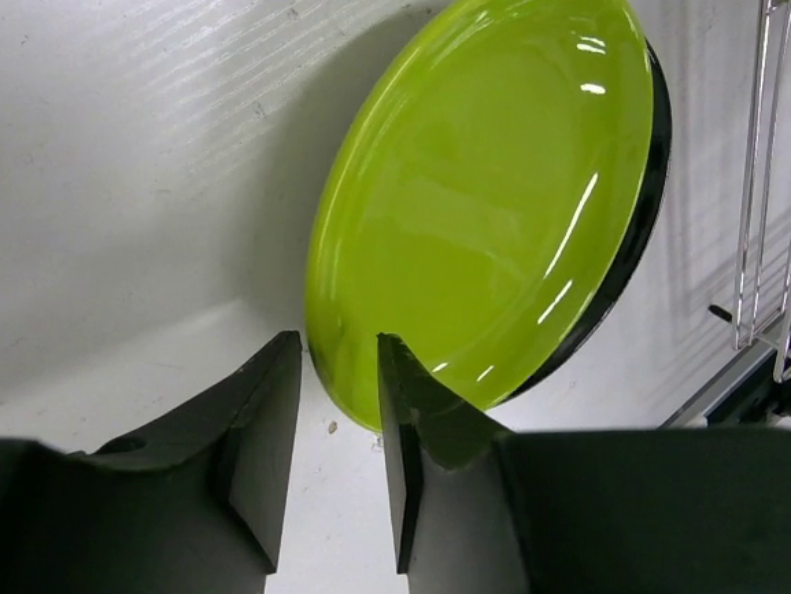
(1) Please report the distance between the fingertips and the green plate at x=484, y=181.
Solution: 7.9 centimeters.
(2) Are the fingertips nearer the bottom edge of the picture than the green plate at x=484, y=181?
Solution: Yes.
